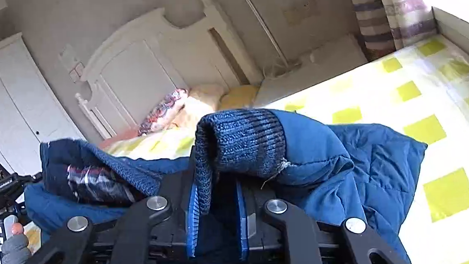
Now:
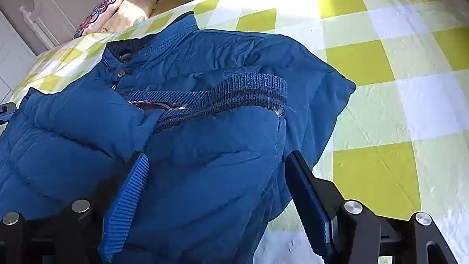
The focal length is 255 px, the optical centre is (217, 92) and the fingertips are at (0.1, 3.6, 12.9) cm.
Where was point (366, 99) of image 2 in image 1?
[433, 151]
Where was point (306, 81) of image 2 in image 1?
[401, 148]
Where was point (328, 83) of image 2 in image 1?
[413, 146]
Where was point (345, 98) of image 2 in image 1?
[423, 153]
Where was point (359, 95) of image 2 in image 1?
[428, 149]
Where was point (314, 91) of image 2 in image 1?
[408, 152]
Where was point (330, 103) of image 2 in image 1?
[417, 157]
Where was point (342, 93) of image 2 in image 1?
[421, 150]
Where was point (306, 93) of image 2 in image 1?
[404, 154]
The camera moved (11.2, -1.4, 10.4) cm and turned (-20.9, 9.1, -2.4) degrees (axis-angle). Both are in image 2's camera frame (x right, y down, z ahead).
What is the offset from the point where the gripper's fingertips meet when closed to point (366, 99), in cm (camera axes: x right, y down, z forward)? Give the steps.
In image 1: (433, 151)
Lens distortion: too large to triangulate
Depth by eye: about 16.9 cm
Right of the camera: about 11.3 cm
Down from the camera: about 0.5 cm
Offset = (right, down, depth) - fingertips = (11.3, 0.5, 16.9) - (0.1, 3.6, 12.9) = (11.2, -3.1, 4.0) cm
Between the fingers? no
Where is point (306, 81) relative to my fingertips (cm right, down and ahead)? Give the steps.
In image 1: (401, 148)
Lens distortion: too large to triangulate
Depth by eye: about 17.1 cm
Right of the camera: about 6.2 cm
Down from the camera: about -0.8 cm
Offset = (right, down, depth) - fingertips = (6.2, -0.8, 17.1) - (0.1, 3.6, 12.9) = (6.1, -4.4, 4.2) cm
Between the fingers? no
